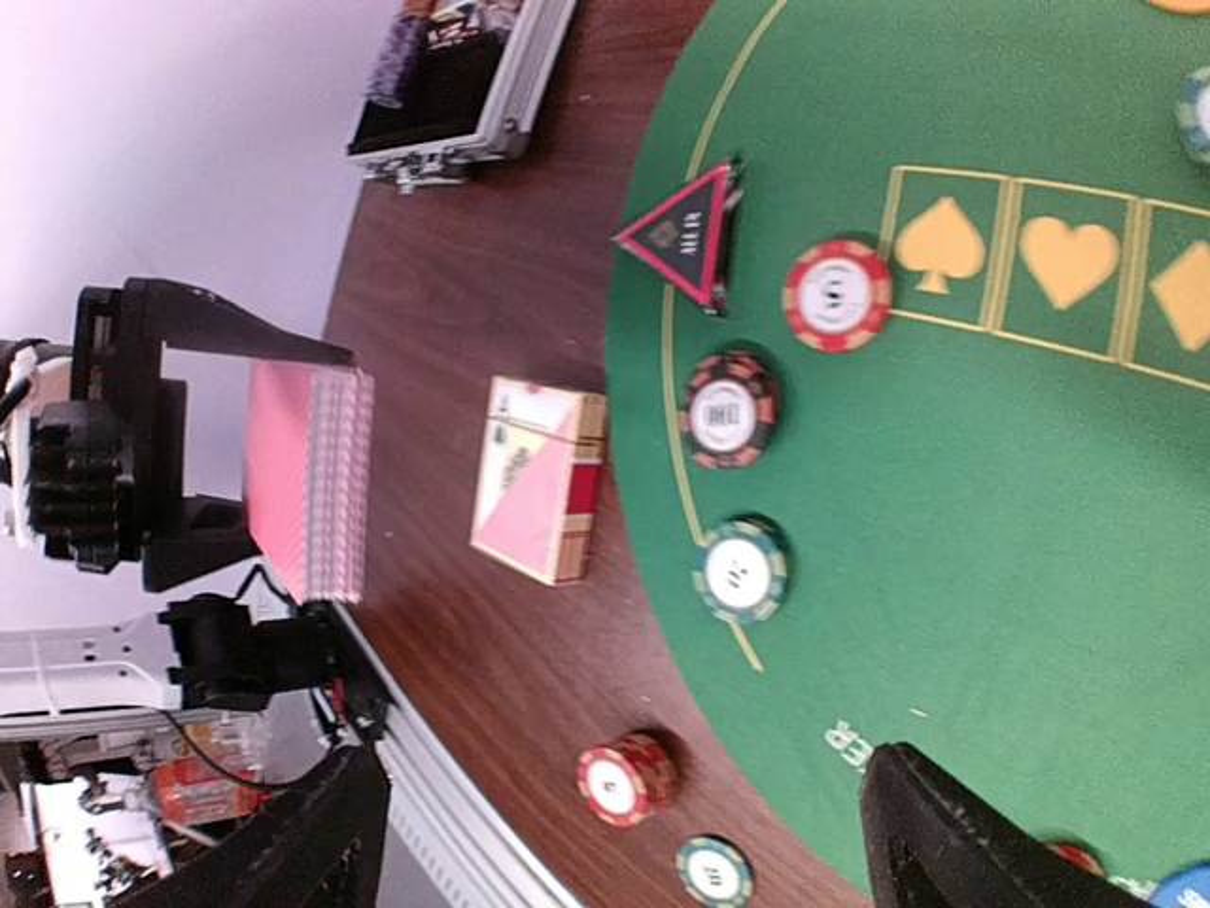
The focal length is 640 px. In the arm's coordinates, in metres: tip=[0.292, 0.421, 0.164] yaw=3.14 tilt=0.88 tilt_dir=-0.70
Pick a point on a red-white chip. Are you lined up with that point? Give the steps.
Red-white chip: pixel (838, 288)
Spot straight below the gripper: (912, 635)
Gap right in the picture ≈ -0.015 m
Gap up in the picture ≈ 0.121 m
Picture right, in the arm's axes = (cos(yaw), sin(yaw)) = (cos(3.14), sin(3.14)) = (-1.000, 0.002)
Picture up, in the arm's axes = (-sin(yaw), cos(yaw)) = (-0.002, -1.000)
Move = gap right × picture right + gap up × picture up = -0.015 × (-1.000, 0.002) + 0.121 × (-0.002, -1.000) = (0.015, -0.121) m
Target = tip + move = (0.292, 0.421) + (0.015, -0.121) = (0.307, 0.300) m
Length of the move = √(0.015² + (-0.121)²) = 0.122 m
Lined up (within 0.02 m)? 0.122 ≥ 0.02, so no
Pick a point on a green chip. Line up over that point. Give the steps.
Green chip: pixel (715, 871)
Spot straight below the gripper: (912, 635)
Gap right in the picture ≈ -0.082 m
Gap up in the picture ≈ -0.118 m
Picture right, in the arm's axes = (cos(yaw), sin(yaw)) = (cos(3.14), sin(3.14)) = (-1.000, 0.002)
Picture up, in the arm's axes = (-sin(yaw), cos(yaw)) = (-0.002, -1.000)
Move = gap right × picture right + gap up × picture up = -0.082 × (-1.000, 0.002) + (-0.118) × (-0.002, -1.000) = (0.082, 0.118) m
Target = tip + move = (0.292, 0.421) + (0.082, 0.118) = (0.374, 0.539) m
Length of the move = √(0.082² + 0.118²) = 0.144 m
Already lined up (within 0.02 m)? 0.144 ≥ 0.02, so no
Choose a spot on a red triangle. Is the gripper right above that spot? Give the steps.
Red triangle: pixel (691, 275)
Spot straight below the gripper: (912, 635)
Gap right in the picture ≈ -0.077 m
Gap up in the picture ≈ 0.141 m
Picture right, in the arm's axes = (cos(yaw), sin(yaw)) = (cos(3.14), sin(3.14)) = (-1.000, 0.002)
Picture up, in the arm's axes = (-sin(yaw), cos(yaw)) = (-0.002, -1.000)
Move = gap right × picture right + gap up × picture up = -0.077 × (-1.000, 0.002) + 0.141 × (-0.002, -1.000) = (0.077, -0.141) m
Target = tip + move = (0.292, 0.421) + (0.077, -0.141) = (0.369, 0.280) m
Length of the move = √(0.077² + (-0.141)²) = 0.161 m
Lined up (within 0.02 m)? 0.161 ≥ 0.02, so no
